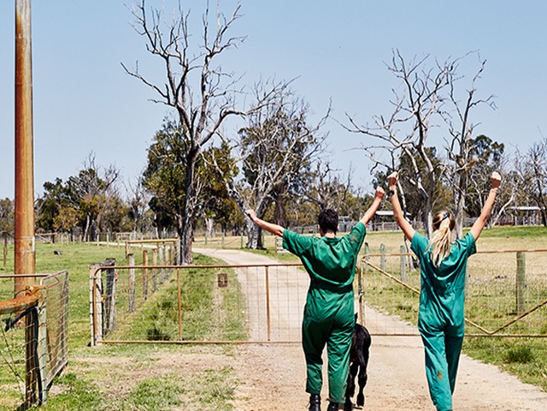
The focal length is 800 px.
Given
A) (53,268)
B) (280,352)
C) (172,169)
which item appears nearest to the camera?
(280,352)

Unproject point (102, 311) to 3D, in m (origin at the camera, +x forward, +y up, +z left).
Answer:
(13.55, -1.79, 2.91)

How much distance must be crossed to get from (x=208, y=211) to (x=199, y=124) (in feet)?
98.8

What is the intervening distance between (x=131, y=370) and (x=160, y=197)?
5219 centimetres

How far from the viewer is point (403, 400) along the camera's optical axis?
897 cm

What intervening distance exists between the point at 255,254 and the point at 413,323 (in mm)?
35776

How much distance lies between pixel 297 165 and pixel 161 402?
56.0m

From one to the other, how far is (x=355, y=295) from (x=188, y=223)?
17.4m

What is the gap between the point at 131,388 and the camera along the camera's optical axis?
31.7ft

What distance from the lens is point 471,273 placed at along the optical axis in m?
26.9

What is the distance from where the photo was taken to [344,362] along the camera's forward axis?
6.98m

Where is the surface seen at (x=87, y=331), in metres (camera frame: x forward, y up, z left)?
(14.87, -2.35, 3.46)

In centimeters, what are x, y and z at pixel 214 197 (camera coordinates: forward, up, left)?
(5885, 60, 429)

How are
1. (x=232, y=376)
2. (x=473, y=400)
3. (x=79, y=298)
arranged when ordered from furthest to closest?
(x=79, y=298) > (x=232, y=376) > (x=473, y=400)

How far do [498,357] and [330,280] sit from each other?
18.7 ft

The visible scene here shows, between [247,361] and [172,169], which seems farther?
[172,169]

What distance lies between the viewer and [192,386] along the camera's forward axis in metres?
9.77

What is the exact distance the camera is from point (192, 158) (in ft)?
116

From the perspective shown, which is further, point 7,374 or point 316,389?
point 7,374

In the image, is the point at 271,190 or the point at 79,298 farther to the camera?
the point at 271,190

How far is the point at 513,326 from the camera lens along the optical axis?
14.7 metres

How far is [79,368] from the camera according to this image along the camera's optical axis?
10940mm

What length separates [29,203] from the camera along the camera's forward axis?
38.5 ft
